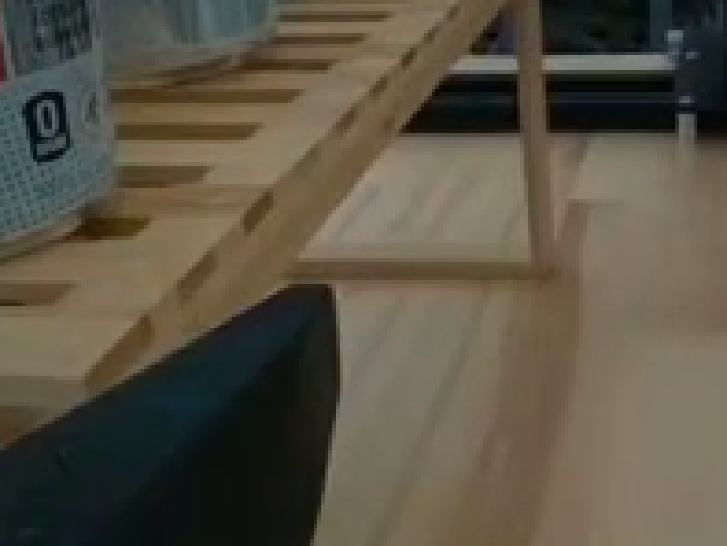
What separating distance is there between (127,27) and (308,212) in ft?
0.260

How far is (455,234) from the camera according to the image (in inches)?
24.48

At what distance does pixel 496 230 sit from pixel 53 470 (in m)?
0.554

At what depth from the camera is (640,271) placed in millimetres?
559

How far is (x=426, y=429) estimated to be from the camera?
46.0 cm

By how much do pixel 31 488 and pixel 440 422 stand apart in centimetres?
39.7

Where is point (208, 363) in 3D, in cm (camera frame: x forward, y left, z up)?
(9.0, 1.1, -0.6)

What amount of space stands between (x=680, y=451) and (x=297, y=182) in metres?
0.235

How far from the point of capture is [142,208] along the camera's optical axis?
230mm

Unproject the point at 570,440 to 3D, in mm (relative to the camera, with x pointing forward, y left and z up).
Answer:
(441, -77, -61)

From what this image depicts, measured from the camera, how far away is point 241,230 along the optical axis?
0.220m

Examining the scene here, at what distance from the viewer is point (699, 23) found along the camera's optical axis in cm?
73.7

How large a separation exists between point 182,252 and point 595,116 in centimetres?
58.8

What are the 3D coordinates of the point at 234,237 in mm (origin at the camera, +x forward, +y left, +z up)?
(217, 21, 7)

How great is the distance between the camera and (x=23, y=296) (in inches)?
8.08

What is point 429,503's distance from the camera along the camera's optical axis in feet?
1.373

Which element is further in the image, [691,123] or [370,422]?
[691,123]

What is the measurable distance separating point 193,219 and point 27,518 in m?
0.155

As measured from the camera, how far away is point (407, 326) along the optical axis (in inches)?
21.16
